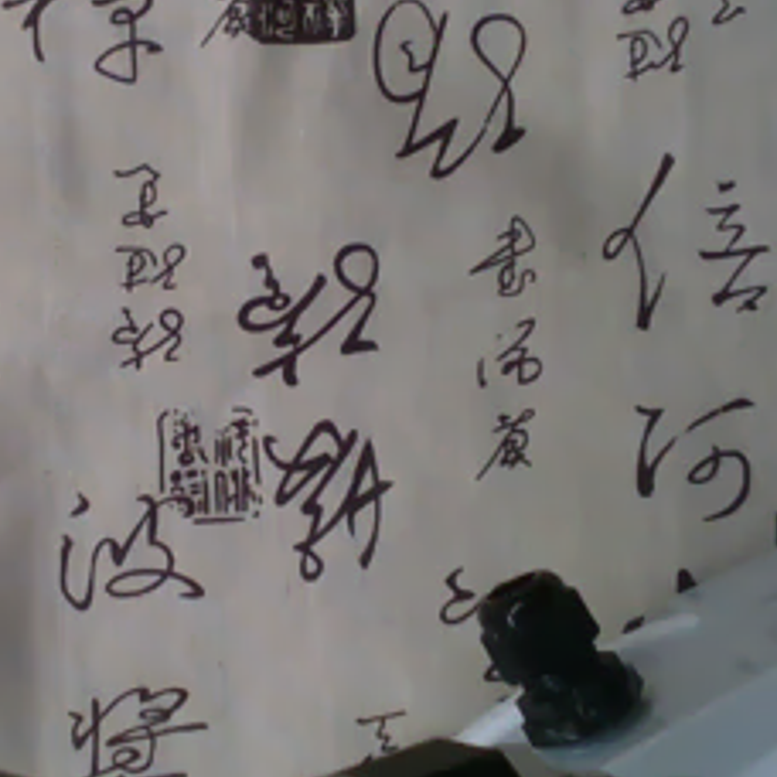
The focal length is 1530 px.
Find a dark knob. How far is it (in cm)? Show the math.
Position in the image: (581, 686)
Opposite edges: (523, 578), (596, 735)
Size in pixels = sqrt((596 - 523)**2 + (735 - 578)**2) = 173 px
True size ~ 3.8 cm
Depth = focal length * true size / size in pixels = 1530 * 3.8 / 173 = 33.6 cm
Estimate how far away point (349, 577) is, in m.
0.421
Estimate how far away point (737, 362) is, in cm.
42.4
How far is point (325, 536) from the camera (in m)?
0.421
